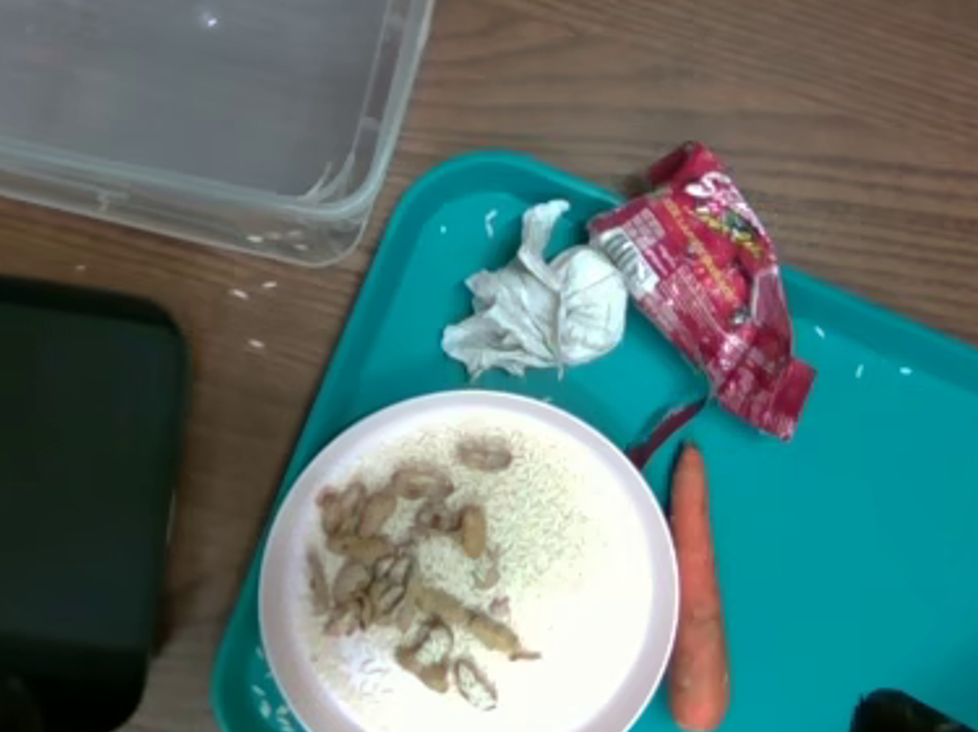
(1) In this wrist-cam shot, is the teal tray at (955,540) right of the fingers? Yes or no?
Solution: yes
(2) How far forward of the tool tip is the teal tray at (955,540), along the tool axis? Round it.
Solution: 27 cm
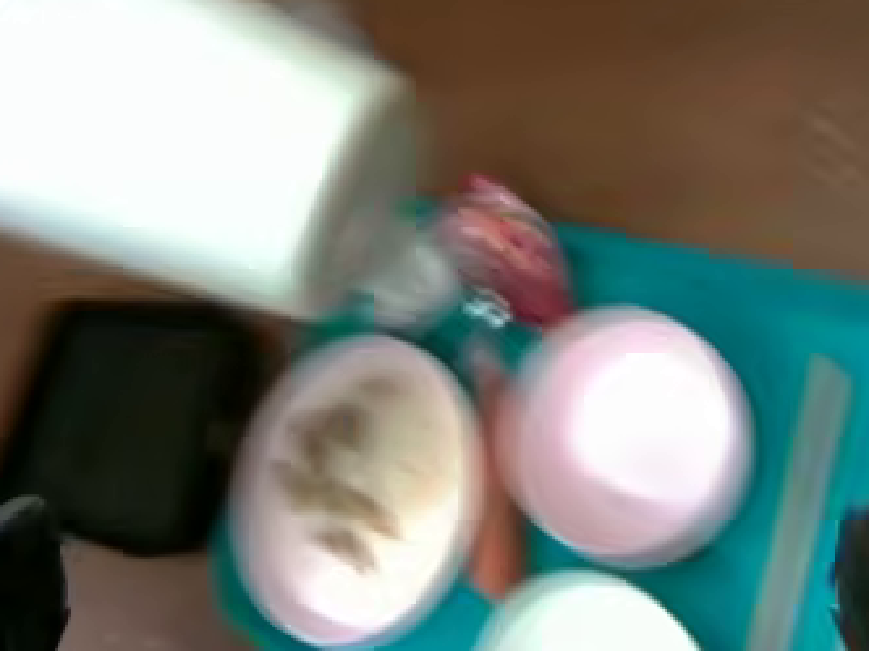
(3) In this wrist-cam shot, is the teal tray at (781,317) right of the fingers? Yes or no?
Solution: yes
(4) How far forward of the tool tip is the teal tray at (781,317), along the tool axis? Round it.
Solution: 31 cm
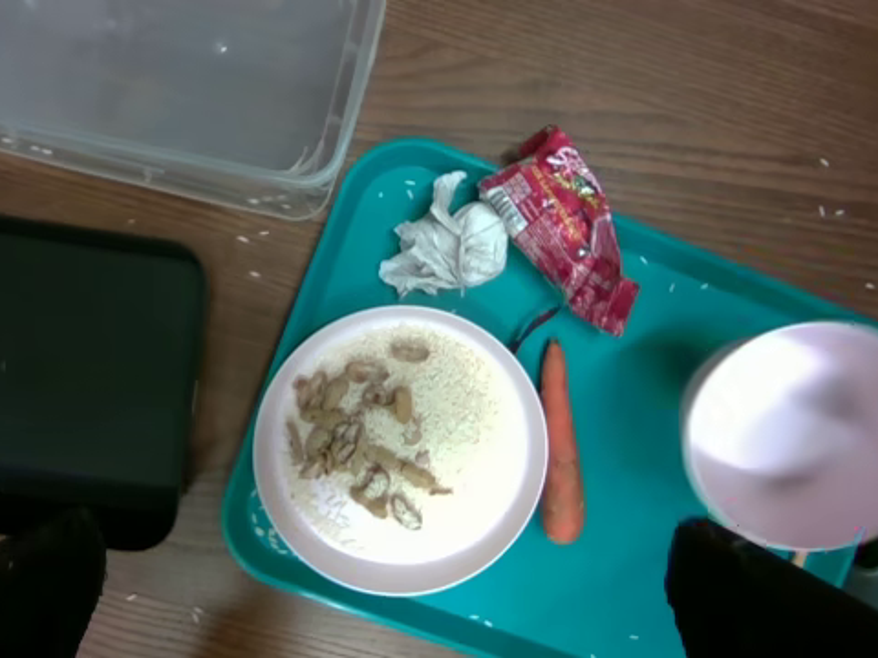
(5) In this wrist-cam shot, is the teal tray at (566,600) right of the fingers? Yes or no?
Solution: yes
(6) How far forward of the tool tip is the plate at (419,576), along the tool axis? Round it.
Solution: 21 cm
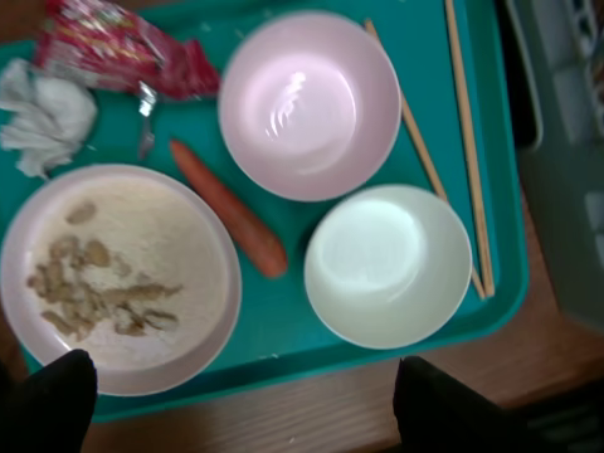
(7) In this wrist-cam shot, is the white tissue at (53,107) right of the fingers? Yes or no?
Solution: no
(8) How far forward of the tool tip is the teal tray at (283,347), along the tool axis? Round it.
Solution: 20 cm
